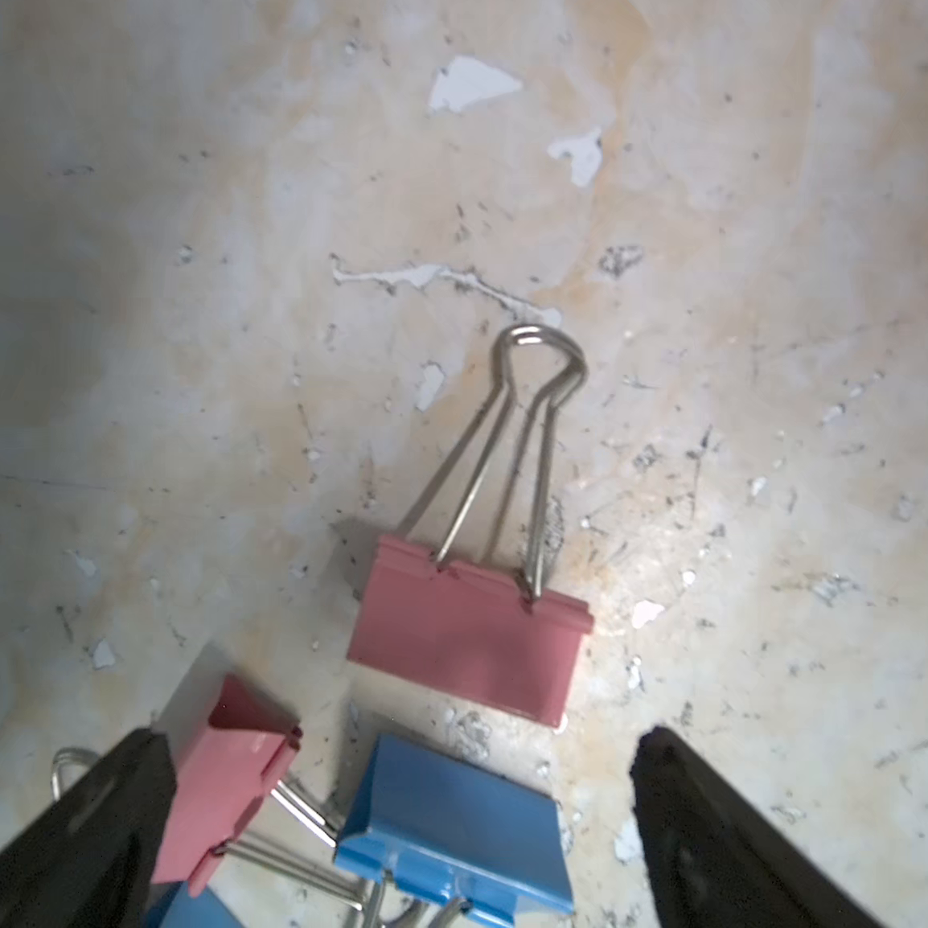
Horizontally speaking, is the pink binder clip at <465, 631> right of the tool tip? yes
Would moving the gripper 1 in in its pointing direction leave it still before the blue binder clip at <444, 829>? no
how far in front of the tool tip is the pink binder clip at <465, 631>, along the approach
No need to be exact. 1 in
Is the gripper pointing at the blue binder clip at <444, 829> tightly enough, meaning within 0.7 in? no
